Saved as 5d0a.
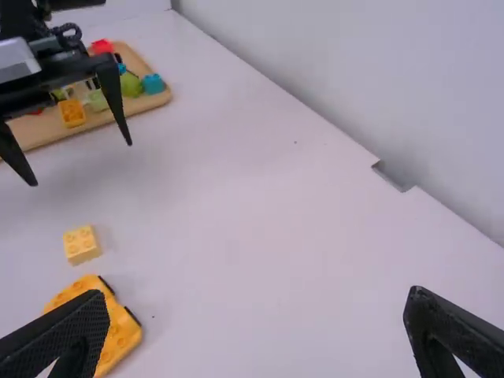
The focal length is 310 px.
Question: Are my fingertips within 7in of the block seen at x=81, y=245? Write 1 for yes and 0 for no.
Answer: 0

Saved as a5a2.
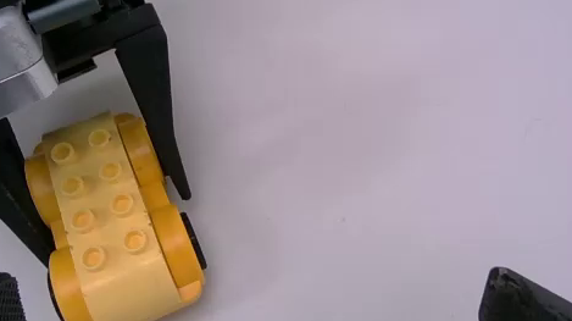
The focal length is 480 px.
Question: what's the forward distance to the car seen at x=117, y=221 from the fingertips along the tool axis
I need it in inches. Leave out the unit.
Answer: 3.3

